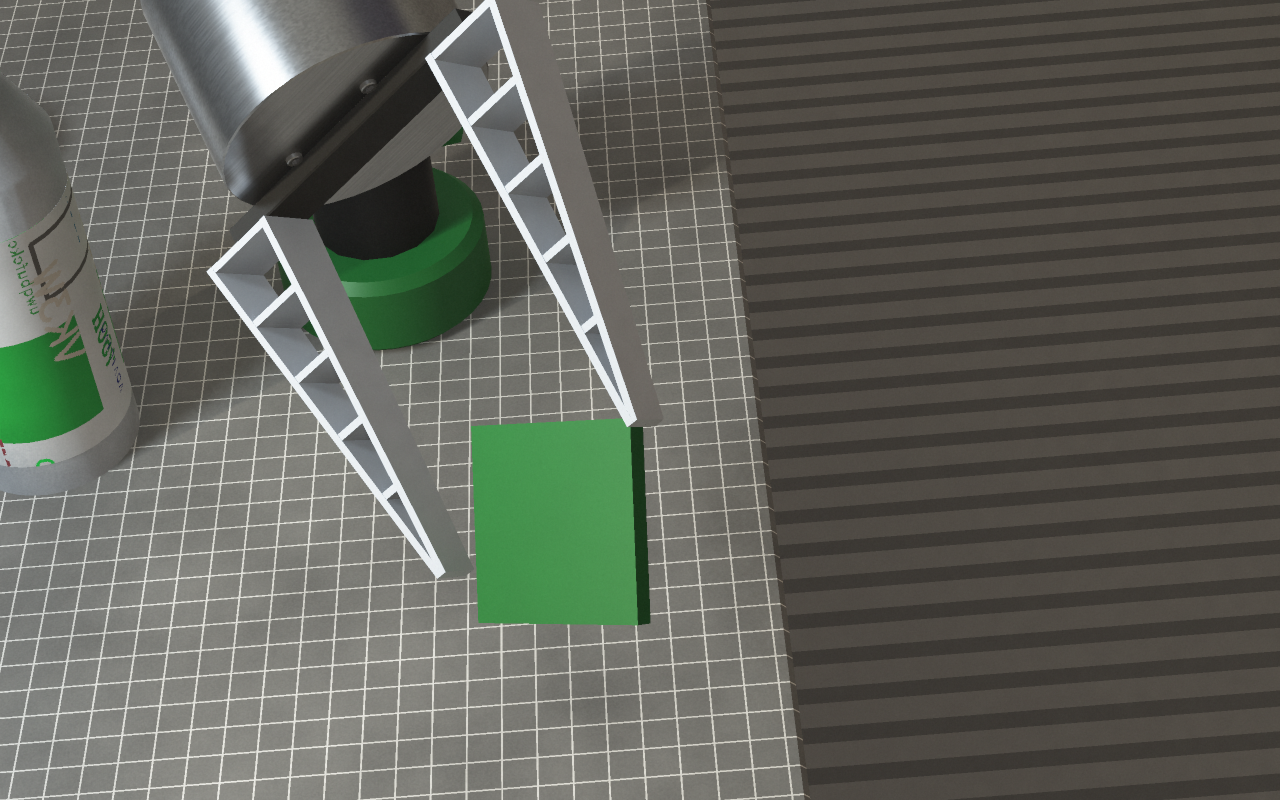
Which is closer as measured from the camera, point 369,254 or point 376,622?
point 376,622

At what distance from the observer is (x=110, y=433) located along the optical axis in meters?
0.853

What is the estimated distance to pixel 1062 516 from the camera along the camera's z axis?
6.242 ft

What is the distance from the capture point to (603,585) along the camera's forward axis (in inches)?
23.63

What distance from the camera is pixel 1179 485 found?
1.919 meters

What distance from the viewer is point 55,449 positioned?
0.840 meters

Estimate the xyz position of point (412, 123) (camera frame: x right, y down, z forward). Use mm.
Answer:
(-66, -81, 668)

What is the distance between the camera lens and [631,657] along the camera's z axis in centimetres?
77.7

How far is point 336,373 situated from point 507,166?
8.8cm

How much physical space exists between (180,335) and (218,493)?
94 mm

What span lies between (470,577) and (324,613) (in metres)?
0.052

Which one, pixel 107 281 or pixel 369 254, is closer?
pixel 369 254

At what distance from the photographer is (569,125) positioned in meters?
0.617

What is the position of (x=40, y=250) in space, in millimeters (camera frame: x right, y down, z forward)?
(-206, -51, 788)

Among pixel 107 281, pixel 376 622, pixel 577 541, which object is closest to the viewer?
pixel 577 541

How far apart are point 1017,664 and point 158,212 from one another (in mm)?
1000

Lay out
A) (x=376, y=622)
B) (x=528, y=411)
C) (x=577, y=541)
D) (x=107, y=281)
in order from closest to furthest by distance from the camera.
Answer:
(x=577, y=541)
(x=376, y=622)
(x=528, y=411)
(x=107, y=281)

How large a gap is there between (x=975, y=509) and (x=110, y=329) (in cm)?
117.8

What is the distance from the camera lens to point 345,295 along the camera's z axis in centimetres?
66.9

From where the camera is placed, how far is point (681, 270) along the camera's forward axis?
0.923 meters

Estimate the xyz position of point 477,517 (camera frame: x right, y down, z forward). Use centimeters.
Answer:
(-4.4, 3.2, 62.5)

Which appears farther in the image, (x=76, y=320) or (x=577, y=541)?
(x=76, y=320)

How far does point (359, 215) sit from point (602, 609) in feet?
1.026
